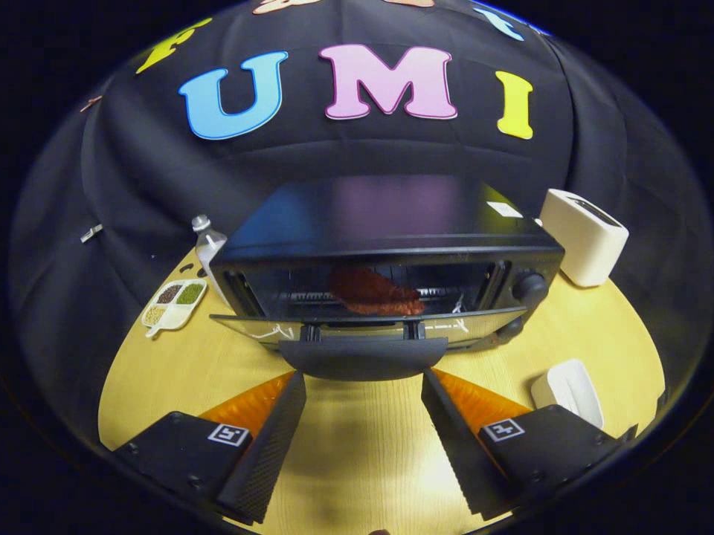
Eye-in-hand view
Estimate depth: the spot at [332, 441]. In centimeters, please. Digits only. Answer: 18.9
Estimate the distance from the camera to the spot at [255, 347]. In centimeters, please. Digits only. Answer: 30.3
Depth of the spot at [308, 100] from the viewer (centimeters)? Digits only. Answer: 49.6
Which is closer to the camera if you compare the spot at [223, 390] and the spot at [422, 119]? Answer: spot at [223, 390]
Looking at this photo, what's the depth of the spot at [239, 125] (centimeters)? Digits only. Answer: 51.6
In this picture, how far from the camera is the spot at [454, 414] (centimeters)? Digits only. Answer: 8.2
